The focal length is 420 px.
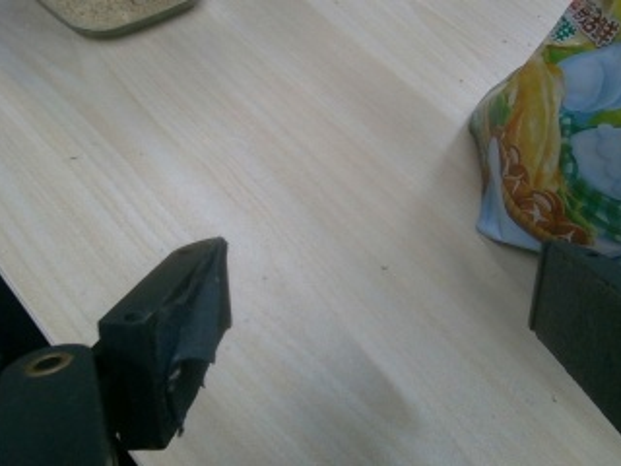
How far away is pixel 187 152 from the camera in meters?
0.175

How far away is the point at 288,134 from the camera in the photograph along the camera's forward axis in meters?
0.188

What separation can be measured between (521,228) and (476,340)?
1.84 inches

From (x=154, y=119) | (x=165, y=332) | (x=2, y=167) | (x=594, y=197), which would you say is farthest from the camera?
(x=154, y=119)

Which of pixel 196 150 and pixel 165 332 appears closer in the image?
pixel 165 332

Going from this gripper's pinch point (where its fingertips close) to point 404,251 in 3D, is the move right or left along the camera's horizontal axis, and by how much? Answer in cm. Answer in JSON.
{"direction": "right", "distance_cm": 2.1}

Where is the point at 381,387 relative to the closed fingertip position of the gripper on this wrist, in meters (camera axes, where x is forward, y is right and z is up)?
(0.028, 0.007, -0.045)

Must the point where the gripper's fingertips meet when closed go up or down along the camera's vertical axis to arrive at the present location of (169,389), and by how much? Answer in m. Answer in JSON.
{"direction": "down", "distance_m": 0.019}

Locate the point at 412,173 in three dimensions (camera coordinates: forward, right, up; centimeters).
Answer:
(18.8, 4.6, 2.7)

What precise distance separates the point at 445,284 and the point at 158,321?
0.124 m

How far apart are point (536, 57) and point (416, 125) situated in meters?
0.063

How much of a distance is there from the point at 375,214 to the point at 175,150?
85 millimetres

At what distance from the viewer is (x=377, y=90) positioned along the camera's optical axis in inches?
8.35

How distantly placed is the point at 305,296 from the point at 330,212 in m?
0.038

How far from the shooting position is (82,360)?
64mm

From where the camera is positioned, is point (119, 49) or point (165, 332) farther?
point (119, 49)

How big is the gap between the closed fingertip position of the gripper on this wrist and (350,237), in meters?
0.055

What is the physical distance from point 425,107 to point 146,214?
143 mm

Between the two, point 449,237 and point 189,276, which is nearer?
point 189,276

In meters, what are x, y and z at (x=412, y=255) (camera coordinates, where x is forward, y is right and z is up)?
(0.167, 0.041, -0.009)

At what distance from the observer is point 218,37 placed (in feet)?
0.695

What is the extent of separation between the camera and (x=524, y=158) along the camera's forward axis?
151 millimetres

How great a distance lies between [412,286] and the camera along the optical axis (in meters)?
0.160

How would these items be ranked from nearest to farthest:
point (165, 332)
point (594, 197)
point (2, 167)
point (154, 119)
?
point (165, 332) → point (594, 197) → point (2, 167) → point (154, 119)

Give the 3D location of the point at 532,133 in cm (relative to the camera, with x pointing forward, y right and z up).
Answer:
(14.8, 8.1, 3.7)

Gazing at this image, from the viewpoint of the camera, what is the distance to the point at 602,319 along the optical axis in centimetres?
6.9

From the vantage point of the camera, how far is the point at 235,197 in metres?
0.168
